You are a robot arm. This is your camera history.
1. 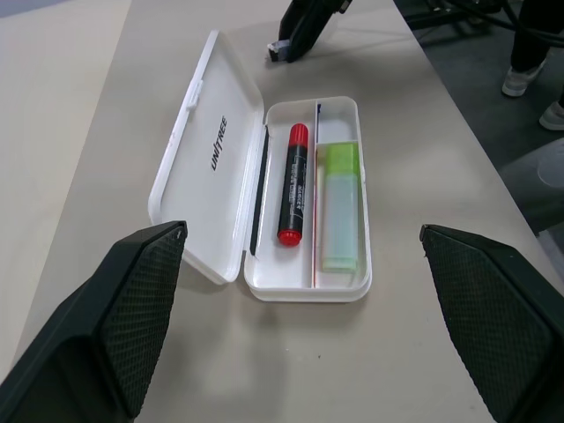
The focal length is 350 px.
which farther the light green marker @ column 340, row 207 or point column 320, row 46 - point column 320, row 46
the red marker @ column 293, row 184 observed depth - 28 cm
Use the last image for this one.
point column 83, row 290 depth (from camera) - 6 cm
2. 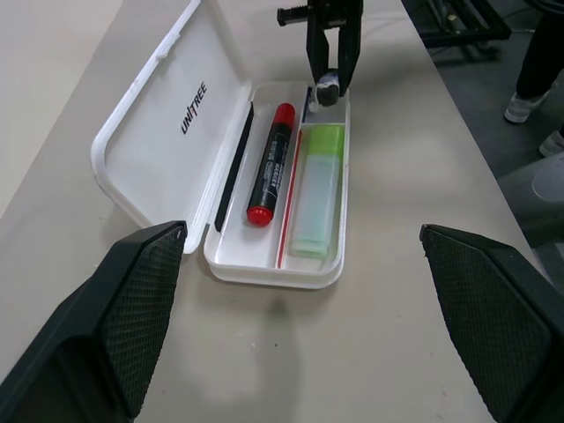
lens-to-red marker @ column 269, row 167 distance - 26 cm
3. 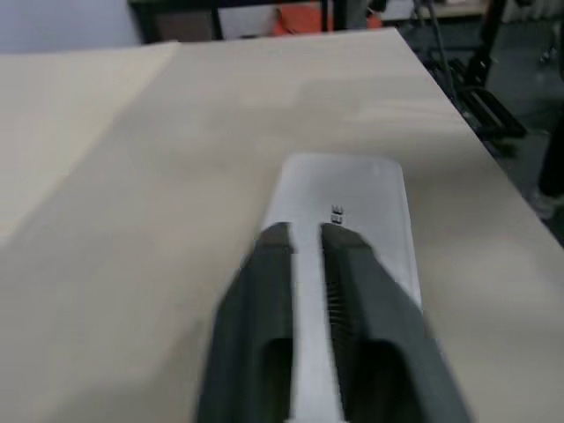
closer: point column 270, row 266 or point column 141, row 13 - point column 270, row 266
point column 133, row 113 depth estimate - 45 cm
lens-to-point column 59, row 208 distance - 31 cm
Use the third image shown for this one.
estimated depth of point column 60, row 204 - 32 cm
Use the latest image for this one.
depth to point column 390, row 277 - 7 cm
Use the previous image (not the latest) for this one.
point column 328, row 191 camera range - 25 cm
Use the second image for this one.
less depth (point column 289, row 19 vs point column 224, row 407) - point column 224, row 407
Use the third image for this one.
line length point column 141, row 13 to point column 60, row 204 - 96 cm
